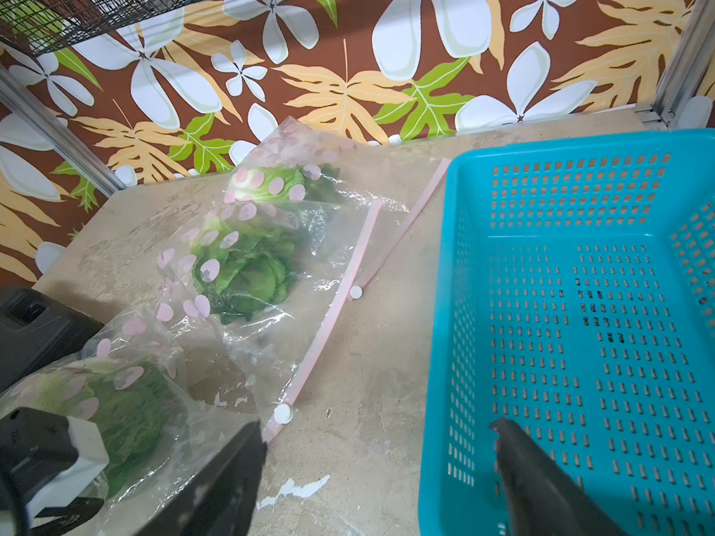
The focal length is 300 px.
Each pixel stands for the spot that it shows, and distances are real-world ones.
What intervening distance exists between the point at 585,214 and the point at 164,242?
27.10 inches

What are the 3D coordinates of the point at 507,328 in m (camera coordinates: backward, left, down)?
(-0.313, -0.163, 0.060)

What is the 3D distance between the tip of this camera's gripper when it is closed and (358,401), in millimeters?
242

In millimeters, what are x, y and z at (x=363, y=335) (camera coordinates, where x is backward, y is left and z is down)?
(-364, -9, 76)

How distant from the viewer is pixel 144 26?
53.3cm

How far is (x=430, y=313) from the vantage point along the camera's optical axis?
0.35 m

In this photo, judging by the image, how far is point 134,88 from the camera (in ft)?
2.05

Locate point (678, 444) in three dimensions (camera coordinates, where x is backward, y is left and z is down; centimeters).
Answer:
(-22.2, -25.7, 13.2)

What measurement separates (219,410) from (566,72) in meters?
0.69

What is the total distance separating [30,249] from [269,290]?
2.129ft

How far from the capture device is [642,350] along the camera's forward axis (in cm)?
26.5

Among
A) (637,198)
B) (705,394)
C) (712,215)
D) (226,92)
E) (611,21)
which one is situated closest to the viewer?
(705,394)

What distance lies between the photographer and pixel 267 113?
0.62 metres

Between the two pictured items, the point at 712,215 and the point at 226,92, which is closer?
the point at 712,215

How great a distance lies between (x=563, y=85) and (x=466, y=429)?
1.786ft

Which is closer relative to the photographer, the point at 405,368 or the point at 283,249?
the point at 405,368

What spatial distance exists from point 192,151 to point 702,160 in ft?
2.80

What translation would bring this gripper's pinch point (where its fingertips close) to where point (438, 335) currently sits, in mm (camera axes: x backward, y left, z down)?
(-132, -55, -2)

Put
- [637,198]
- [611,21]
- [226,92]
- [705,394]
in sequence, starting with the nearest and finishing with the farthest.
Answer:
[705,394]
[637,198]
[611,21]
[226,92]

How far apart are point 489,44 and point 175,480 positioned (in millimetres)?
687

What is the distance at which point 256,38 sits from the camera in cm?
51.5

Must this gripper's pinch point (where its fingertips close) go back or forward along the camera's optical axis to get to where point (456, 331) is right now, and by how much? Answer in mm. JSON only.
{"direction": "forward", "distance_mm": 149}

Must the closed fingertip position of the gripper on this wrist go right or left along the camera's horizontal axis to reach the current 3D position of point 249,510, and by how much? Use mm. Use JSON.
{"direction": "left", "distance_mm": 38}

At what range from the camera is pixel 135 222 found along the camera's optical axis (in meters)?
0.68

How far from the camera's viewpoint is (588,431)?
245 millimetres

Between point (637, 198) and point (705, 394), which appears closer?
point (705, 394)

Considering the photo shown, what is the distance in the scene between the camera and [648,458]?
224 mm
